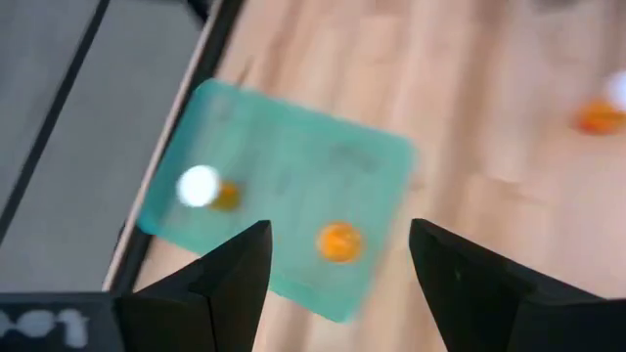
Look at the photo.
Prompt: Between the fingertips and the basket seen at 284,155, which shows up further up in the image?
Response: In the image, the basket seen at 284,155 appears further up.

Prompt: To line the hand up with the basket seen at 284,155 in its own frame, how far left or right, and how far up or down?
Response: In the gripper's own frame, pointing the fingers straight at the basket seen at 284,155 calls for a shift of 5.1 cm left and 5.5 cm down.

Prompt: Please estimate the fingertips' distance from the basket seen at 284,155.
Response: The fingertips are 30.3 cm from the basket seen at 284,155.

